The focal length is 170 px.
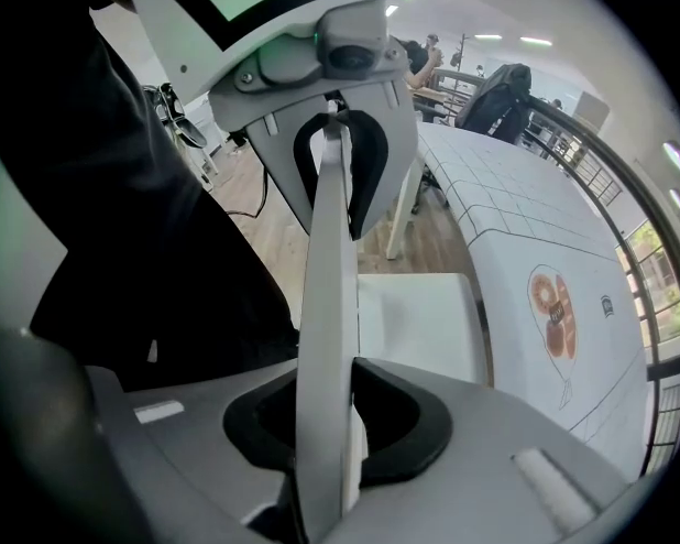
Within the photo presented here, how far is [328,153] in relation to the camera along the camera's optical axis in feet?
0.43

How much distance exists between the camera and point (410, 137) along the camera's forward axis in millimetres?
79

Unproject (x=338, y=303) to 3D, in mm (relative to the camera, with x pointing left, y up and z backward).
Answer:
(1, -15, -77)

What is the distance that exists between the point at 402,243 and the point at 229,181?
80.22 inches

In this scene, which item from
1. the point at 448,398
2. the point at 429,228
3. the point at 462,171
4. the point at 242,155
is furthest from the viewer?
the point at 242,155

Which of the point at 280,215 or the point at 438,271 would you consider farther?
the point at 280,215

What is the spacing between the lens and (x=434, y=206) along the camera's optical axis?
116.2 centimetres

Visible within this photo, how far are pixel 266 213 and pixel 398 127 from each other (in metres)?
1.43

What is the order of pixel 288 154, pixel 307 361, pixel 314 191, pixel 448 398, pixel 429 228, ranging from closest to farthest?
pixel 448 398, pixel 307 361, pixel 288 154, pixel 314 191, pixel 429 228

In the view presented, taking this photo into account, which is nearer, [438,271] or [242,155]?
[438,271]

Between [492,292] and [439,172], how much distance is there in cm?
24.7

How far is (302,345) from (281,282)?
0.98 m

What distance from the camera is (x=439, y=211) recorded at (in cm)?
113.4

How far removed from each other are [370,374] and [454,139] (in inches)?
22.28

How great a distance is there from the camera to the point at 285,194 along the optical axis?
0.333 ft

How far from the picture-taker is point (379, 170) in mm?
95

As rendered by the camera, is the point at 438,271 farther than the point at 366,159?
Yes

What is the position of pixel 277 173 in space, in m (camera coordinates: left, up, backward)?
(0.039, 0.061, -0.091)

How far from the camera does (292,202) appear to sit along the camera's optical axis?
10.6cm

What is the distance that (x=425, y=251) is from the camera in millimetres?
991

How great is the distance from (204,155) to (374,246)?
255.3 cm

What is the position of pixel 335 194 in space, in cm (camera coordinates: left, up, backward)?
(0.4, 5.5, -11.1)

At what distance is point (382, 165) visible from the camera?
0.09m
